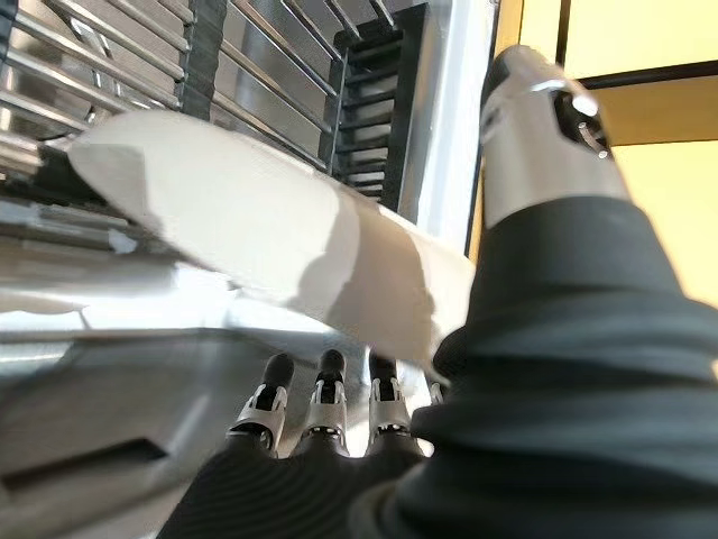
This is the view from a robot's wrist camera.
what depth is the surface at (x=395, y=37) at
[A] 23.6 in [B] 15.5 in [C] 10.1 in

C

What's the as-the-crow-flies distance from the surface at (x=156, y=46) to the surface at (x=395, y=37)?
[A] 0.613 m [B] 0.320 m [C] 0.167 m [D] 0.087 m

C

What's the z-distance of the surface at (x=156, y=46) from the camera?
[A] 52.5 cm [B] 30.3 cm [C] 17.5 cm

C

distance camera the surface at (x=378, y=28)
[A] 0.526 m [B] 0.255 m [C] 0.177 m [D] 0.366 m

B

